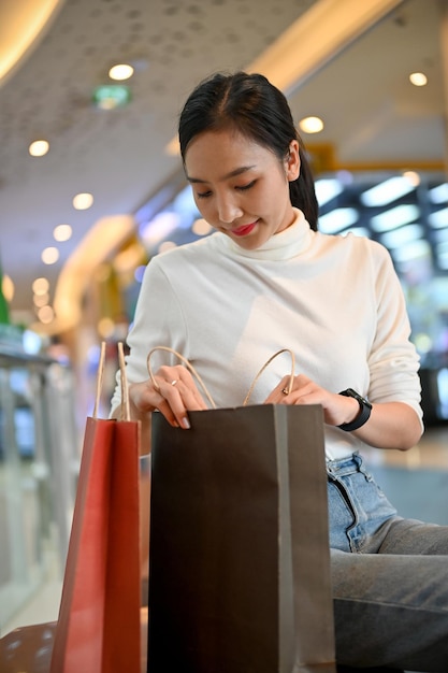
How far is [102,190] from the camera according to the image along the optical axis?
580 centimetres

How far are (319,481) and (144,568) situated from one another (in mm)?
2400

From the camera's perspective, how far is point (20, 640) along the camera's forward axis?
1318 millimetres

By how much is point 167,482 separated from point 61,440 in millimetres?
3389

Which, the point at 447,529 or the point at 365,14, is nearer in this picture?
the point at 447,529

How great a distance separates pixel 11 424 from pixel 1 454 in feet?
0.41

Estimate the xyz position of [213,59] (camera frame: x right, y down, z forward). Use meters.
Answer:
(-0.05, -1.30, 4.07)

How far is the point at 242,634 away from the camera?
99cm

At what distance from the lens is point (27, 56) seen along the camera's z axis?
153 inches

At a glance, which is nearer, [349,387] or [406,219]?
[349,387]

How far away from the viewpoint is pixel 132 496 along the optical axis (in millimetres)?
1013

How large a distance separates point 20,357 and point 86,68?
144 cm

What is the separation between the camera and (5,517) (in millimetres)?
3656

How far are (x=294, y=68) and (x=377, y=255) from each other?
10.3 ft

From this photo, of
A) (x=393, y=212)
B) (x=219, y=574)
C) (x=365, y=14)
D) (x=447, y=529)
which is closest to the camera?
(x=219, y=574)

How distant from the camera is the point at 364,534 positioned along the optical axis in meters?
1.29

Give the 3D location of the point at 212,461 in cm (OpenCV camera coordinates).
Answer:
(-1, 15, 105)

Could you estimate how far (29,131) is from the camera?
177 inches

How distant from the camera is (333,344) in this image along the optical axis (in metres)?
1.39

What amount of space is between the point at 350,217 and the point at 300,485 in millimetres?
5978

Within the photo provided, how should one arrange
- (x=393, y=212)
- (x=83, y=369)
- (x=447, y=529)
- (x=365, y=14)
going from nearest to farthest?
(x=447, y=529), (x=365, y=14), (x=393, y=212), (x=83, y=369)

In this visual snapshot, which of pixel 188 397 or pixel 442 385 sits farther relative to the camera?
pixel 442 385

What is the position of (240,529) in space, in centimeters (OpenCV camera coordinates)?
(2, 22, 100)
